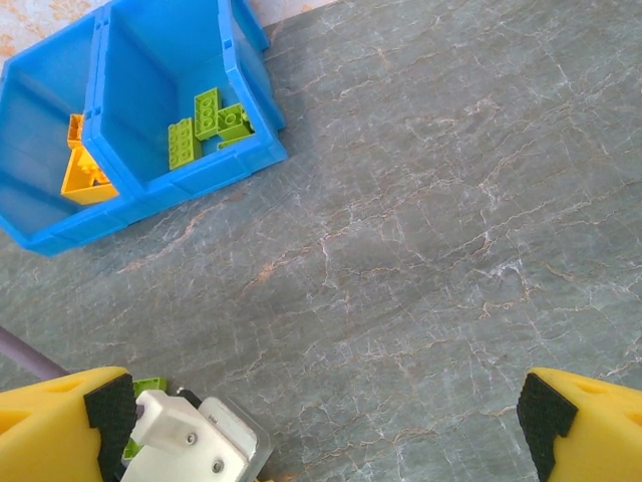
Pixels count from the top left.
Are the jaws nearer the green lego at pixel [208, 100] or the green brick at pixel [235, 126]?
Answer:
The green brick.
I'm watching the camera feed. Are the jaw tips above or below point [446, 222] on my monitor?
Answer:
Below.
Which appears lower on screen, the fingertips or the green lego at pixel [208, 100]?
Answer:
The fingertips.
